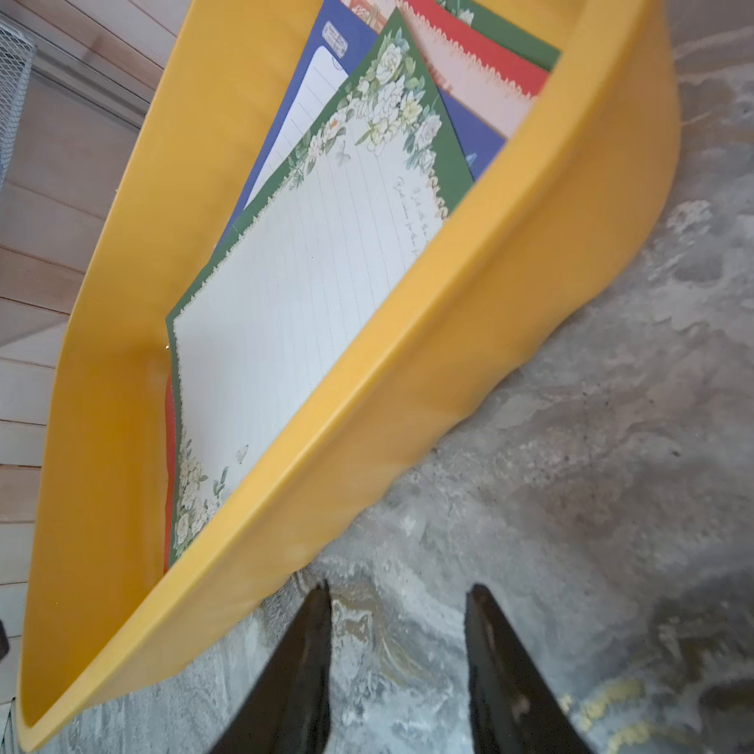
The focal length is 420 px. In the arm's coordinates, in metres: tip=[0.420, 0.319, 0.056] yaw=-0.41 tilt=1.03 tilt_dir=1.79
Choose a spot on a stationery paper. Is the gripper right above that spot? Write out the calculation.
Stationery paper: at (343, 215)
Spot straight below the gripper: (493, 591)
Offset right in the picture ≈ -0.052 m
Offset up in the picture ≈ 0.132 m
Picture right, in the arm's axes = (cos(yaw), sin(yaw)) = (cos(-0.41), sin(-0.41)) = (0.917, -0.399)
Picture up, in the arm's axes = (-sin(yaw), cos(yaw)) = (0.399, 0.917)
Move = offset right × picture right + offset up × picture up = -0.052 × (0.917, -0.399) + 0.132 × (0.399, 0.917) = (0.005, 0.142) m
Goal = tip + move = (0.420, 0.319) + (0.005, 0.142) = (0.425, 0.461) m
Length of the move = √(0.005² + 0.142²) = 0.142 m
Lined up (within 0.02 m)? 0.142 ≥ 0.02, so no
